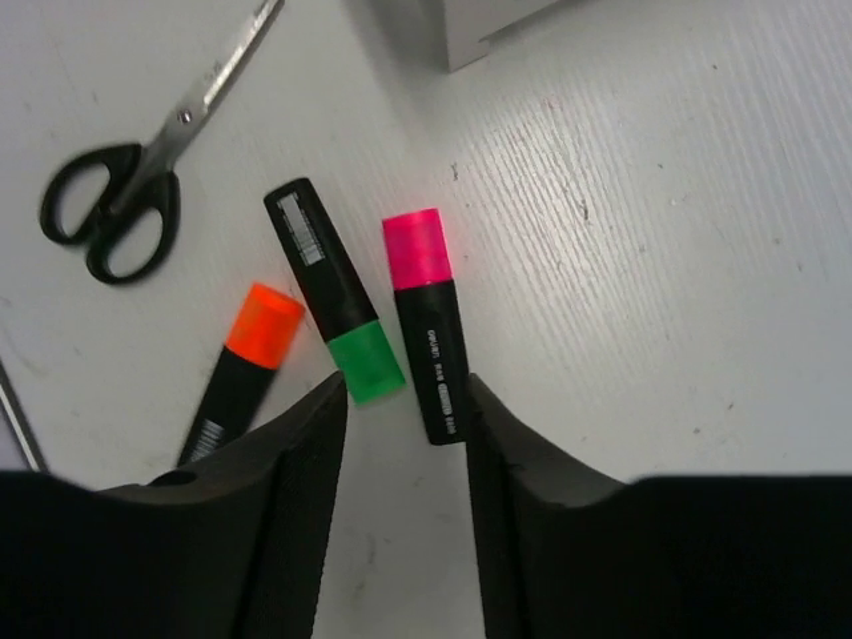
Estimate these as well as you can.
1. teleop check: sideways distance from claw to the green marker @ x=338, y=302?
(A) 3.3 centimeters right (B) 3.3 centimeters left
(B) 3.3 centimeters left
2. If the hand keeps moving straight where it points, how far until the fingertips are level with the scissors @ x=143, y=185?
(A) 17.7 centimeters (B) 12.5 centimeters
(B) 12.5 centimeters
3. What distance is the pink marker @ x=421, y=273 from the camera at?
(A) 14.6 centimeters (B) 22.9 centimeters
(B) 22.9 centimeters
4. sideways offset the scissors @ x=143, y=185 vs gripper
(A) 13.0 centimeters right (B) 13.0 centimeters left
(B) 13.0 centimeters left
5. How far do I shift left or right to line up with the pink marker @ x=421, y=273 (centimetres)?
0.3 centimeters right
6. How far forward along the approach axis does the green marker @ x=338, y=302 sit relative to the gripper's fingertips?
(A) 7.4 centimeters (B) 5.1 centimeters (C) 10.8 centimeters (D) 3.5 centimeters
(A) 7.4 centimeters
